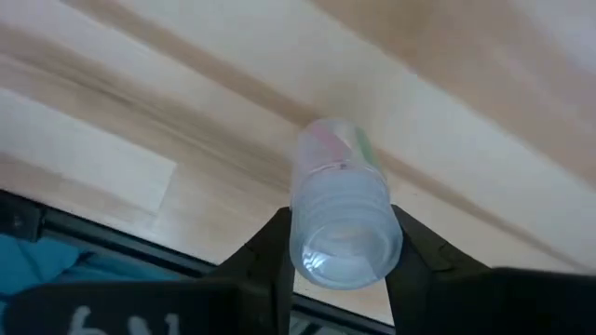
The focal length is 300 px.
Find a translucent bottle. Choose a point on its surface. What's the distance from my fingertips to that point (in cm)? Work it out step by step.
Where the fingertips would meet: pixel (330, 220), depth ~ 10.9 cm
Translucent bottle: pixel (346, 237), depth ~ 8.2 cm
Forward = object depth - fingertip depth = 8.2 - 10.9 = -2.7 cm
Right of the fingertips ~ 0.2 cm
Down from the fingertips ~ 0.0 cm
Total distance = sqrt(forward**2 + right**2 + down**2) = sqrt((-2.7)**2 + 0.2**2 + 0.0**2) = 2.7 cm
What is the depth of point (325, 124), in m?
0.134
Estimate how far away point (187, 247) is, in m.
0.177
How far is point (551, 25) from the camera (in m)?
0.121
